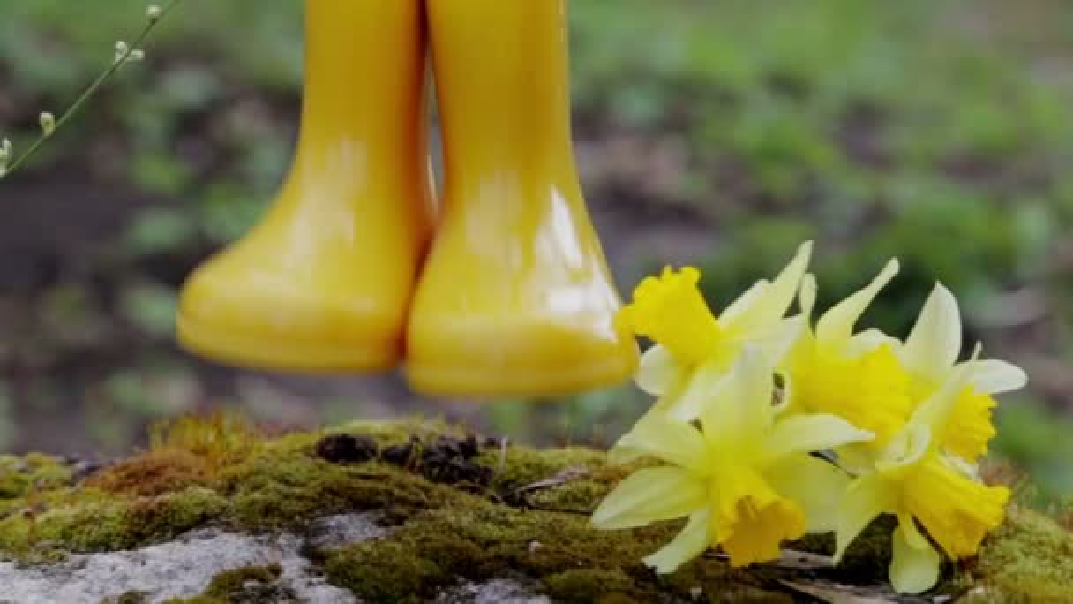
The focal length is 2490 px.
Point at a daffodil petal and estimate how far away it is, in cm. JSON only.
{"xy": [652, 498], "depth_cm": 76.7}
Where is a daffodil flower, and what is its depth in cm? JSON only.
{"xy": [731, 474], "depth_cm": 75.3}
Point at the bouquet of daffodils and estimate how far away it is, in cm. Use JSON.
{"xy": [809, 424], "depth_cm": 76.0}
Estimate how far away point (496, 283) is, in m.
0.81
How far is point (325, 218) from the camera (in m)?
0.83
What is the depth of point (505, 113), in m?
0.83
